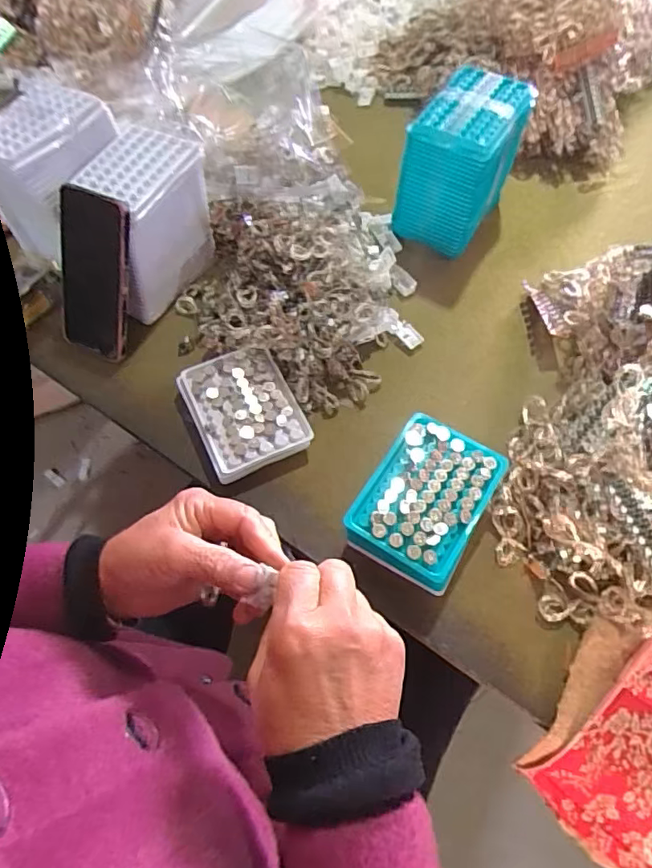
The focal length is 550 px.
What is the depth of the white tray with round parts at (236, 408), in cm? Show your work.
Edge pixels: (220, 355), (270, 465)
True size ≈ 12.1 cm
Size in pixels = √((270 - 220)² + (465 - 355)²) = 121 px
Depth = focal length · true size / size in pixels = 550 · 12.1 / 121 = 55.0 cm
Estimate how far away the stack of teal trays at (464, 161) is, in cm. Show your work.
Edge pixels: (488, 70), (423, 245)
True size ≈ 21.8 cm
Size in pixels = √((488 - 423)² + (245 - 70)²) = 187 px
Depth = focal length · true size / size in pixels = 550 · 21.8 / 187 = 64.1 cm
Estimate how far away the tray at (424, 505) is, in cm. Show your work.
Edge pixels: (459, 432), (386, 569)
True size ≈ 13.9 cm
Size in pixels = √((459 - 386)² + (569 - 432)²) = 155 px
Depth = focal length · true size / size in pixels = 550 · 13.9 / 155 = 49.3 cm
